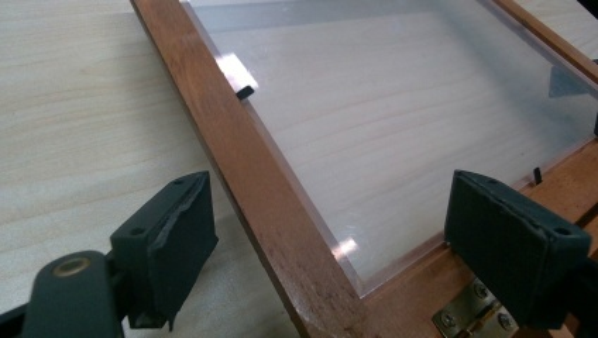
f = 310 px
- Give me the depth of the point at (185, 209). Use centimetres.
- ~7.3 cm.
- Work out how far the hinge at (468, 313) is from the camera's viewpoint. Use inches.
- ~3.1 in.
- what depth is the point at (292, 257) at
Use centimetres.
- ~7.6 cm.
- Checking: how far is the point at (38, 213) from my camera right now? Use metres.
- ~0.107 m.
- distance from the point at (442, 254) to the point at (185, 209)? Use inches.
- ~2.8 in.
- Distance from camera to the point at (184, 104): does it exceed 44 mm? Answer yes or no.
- Yes.
